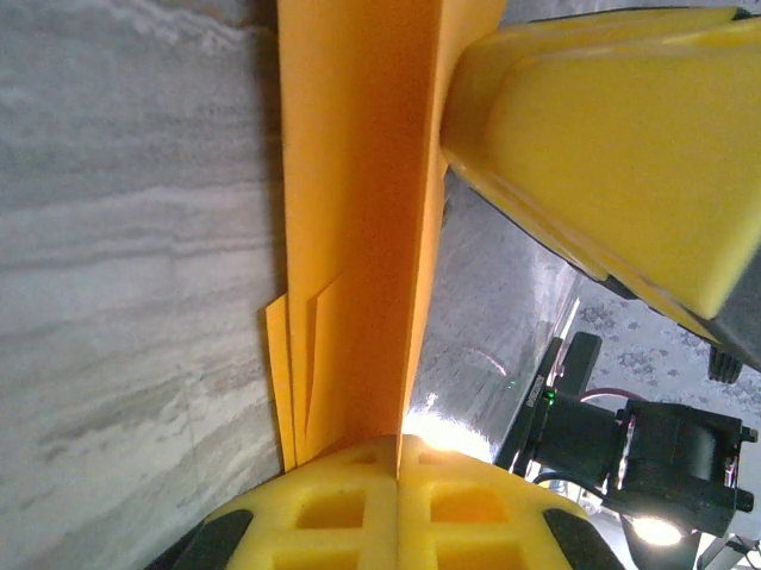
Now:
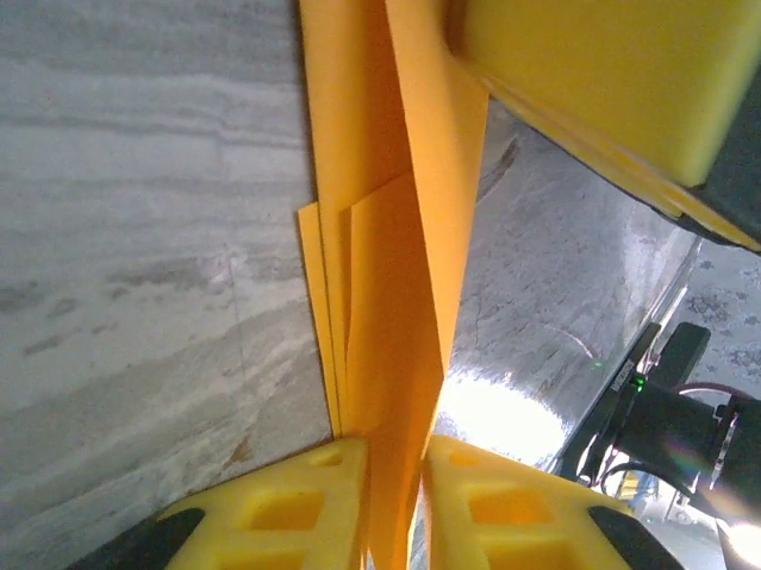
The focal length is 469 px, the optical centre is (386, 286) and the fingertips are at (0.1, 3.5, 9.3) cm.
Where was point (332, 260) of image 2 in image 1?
[299, 350]
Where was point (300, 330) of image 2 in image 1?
[258, 433]
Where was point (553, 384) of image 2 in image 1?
[482, 416]
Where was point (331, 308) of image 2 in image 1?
[295, 400]
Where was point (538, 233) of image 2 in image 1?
[468, 281]
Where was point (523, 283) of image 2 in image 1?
[457, 330]
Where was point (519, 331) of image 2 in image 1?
[454, 374]
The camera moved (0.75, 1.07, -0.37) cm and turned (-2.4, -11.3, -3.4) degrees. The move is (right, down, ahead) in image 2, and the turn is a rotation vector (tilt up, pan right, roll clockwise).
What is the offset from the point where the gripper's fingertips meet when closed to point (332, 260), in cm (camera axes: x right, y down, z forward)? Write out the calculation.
Match in image 1: (299, 350)
Lens distortion: small
Corrected for the turn = (299, 350) rotated by (2.4, 11.3, 3.4) degrees = (390, 327)
Shift in y = 327 - 260 = 67 px
Pixels from centre = 327 - 286 = 41 px
Depth = (focal length · move down - pixels from centre · move ahead) / shift = (469 · 1.07 - 41 · (-0.37)) / 67 = (501.83 - (-15.17)) / 67 = 517 / 67 = 7.7 cm
Right of the camera = (x - centre x) · depth / focal length = (332 - 386) · 7.7 / 469 = -0.9 cm
Down from the camera = (y - centre y) · depth / focal length = (260 - 286) · 7.7 / 469 = -0.4 cm
From the fingertips = (right, down, depth) - fingertips = (-0.9, -0.4, 7.7) - (0.1, 3.5, 9.3) = (-1.0, -3.9, -1.6) cm
Is that point where the fingertips would close? no
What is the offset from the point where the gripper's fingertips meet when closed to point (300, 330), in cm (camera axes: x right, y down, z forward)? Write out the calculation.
Match in image 1: (258, 433)
Lens distortion: small
Corrected for the turn = (258, 433) rotated by (2.4, 11.3, 3.4) degrees = (347, 402)
Shift in y = 402 - 330 = 72 px
Pixels from centre = 402 - 286 = 116 px
Depth = (focal length · move down - pixels from centre · move ahead) / shift = (469 · 1.07 - 116 · (-0.37)) / 72 = (501.83 - (-42.92)) / 72 = 544.75 / 72 = 7.6 cm
Right of the camera = (x - centre x) · depth / focal length = (300 - 386) · 7.6 / 469 = -1.4 cm
Down from the camera = (y - centre y) · depth / focal length = (330 - 286) · 7.6 / 469 = 0.7 cm
From the fingertips = (right, down, depth) - fingertips = (-1.4, 0.7, 7.6) - (0.1, 3.5, 9.3) = (-1.5, -2.8, -1.7) cm
Is that point where the fingertips would close? no
